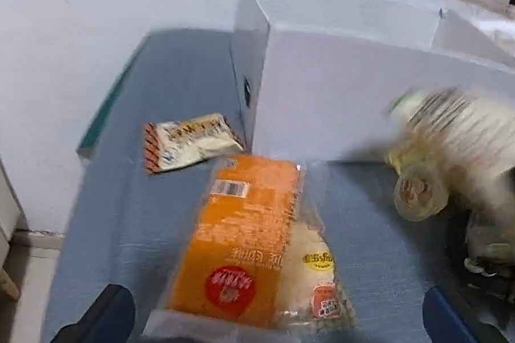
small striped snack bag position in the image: (x=191, y=141)
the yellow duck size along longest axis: Not visible
